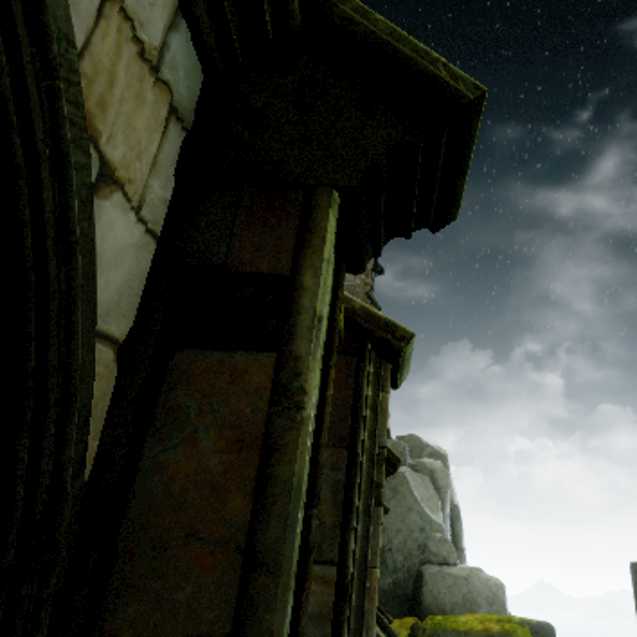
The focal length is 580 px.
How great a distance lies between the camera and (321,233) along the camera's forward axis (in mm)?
1473

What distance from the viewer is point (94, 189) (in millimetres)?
1209

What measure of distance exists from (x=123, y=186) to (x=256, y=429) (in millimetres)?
598

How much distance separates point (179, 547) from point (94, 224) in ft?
2.12

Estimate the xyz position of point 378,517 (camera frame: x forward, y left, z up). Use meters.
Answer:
(4.09, -0.44, -1.31)

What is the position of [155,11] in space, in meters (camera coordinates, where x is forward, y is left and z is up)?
(1.33, 0.38, 0.73)

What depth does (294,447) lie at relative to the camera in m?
1.28

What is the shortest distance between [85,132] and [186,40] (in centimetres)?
64

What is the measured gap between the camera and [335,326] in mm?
1840

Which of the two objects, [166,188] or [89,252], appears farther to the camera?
[166,188]

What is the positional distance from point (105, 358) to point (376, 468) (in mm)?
3151

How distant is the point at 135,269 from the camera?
4.64ft

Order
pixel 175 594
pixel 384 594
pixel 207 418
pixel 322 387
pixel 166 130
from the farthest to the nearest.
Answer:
1. pixel 384 594
2. pixel 322 387
3. pixel 166 130
4. pixel 207 418
5. pixel 175 594

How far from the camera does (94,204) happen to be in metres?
1.20

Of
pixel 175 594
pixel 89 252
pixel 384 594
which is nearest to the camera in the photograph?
pixel 89 252

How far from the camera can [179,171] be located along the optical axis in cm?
157

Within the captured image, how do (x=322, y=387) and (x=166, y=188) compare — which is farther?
(x=322, y=387)

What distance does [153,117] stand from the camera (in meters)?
1.40

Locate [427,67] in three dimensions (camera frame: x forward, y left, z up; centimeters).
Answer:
(154, -31, 72)

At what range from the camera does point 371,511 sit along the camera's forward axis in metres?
4.06

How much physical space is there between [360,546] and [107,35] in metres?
3.56

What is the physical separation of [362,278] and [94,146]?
34731 mm
